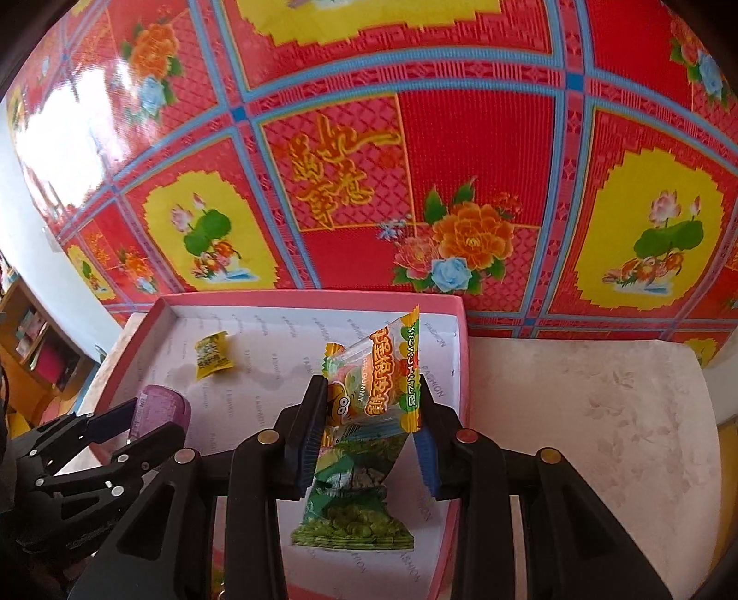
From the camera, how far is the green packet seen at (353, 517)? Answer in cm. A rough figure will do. About 10 cm from the camera.
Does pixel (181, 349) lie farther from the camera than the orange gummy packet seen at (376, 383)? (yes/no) yes
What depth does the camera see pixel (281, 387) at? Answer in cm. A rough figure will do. Its depth is about 18 cm.
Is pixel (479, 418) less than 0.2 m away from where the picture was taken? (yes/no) yes
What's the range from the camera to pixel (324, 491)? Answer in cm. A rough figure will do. Somewhere near 10 cm.
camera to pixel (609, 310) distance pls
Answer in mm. Approximately 138 mm.
